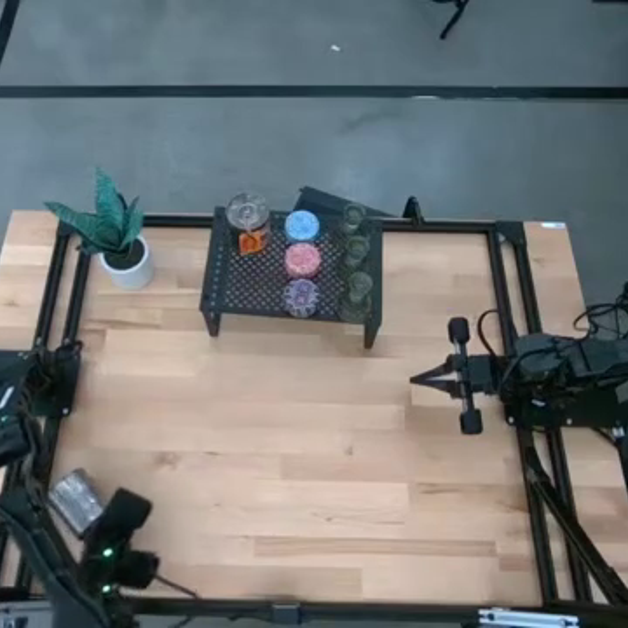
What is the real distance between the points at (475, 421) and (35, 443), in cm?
62.9
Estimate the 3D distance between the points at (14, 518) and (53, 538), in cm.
5.4
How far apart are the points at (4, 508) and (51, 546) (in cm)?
7.2
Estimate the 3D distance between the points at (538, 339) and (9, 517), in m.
0.731
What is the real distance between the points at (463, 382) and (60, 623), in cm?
65.9
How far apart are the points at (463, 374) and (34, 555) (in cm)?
66.6
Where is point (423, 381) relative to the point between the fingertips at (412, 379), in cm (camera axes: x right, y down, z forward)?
1.4, 0.1, -1.2
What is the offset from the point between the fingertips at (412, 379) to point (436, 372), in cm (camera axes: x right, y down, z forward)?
3.6, -1.3, -1.8
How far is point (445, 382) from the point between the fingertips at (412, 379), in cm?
5.4
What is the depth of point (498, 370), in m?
0.871
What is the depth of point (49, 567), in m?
0.656
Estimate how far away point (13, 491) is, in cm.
64.3
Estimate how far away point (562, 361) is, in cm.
84.1
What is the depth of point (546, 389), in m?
0.914
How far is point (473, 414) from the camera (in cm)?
86.2
